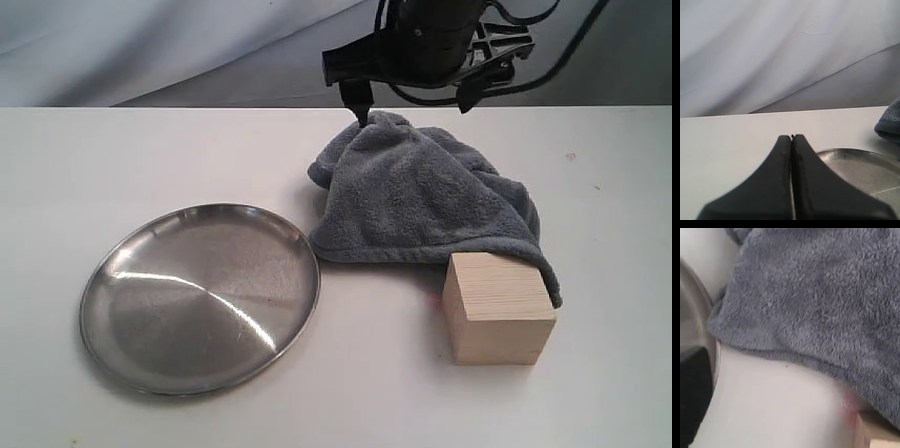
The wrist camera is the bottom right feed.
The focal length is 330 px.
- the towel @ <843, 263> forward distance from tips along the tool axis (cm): 13
